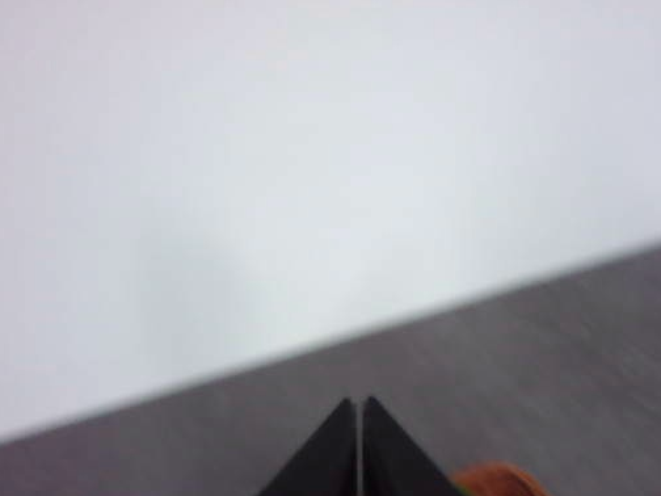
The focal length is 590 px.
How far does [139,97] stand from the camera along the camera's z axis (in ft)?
2.083

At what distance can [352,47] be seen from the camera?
0.685 m

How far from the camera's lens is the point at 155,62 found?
628 mm

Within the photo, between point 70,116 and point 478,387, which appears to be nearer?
point 70,116

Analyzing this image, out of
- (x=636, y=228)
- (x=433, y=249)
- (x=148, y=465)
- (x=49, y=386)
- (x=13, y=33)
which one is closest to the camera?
(x=13, y=33)

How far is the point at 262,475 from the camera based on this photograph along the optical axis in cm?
63.9

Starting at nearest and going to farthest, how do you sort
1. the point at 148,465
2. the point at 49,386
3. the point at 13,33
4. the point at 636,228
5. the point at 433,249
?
the point at 13,33
the point at 148,465
the point at 49,386
the point at 433,249
the point at 636,228

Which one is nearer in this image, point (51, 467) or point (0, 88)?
point (0, 88)

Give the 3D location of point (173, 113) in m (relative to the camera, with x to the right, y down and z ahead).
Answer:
(-0.166, -0.143, 0.651)

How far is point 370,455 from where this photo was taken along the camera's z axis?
0.105 m

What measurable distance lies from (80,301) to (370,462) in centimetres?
65.5

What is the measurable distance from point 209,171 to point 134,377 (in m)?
0.281

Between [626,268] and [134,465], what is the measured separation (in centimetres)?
75.6

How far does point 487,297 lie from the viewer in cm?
89.0

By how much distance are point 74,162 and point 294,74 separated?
25.1 centimetres

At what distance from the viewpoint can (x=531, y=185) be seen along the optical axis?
0.842 m

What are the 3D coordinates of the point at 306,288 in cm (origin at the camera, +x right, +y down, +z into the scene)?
(-3.2, 5.3, 78.7)

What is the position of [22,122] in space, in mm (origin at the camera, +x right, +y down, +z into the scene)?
(-303, -123, 612)

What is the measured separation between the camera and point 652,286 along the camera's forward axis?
865 millimetres

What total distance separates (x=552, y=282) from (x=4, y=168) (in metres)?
0.740

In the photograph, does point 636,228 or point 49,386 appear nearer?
point 49,386

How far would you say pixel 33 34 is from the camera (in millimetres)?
590

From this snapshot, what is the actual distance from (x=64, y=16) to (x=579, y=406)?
67.9cm
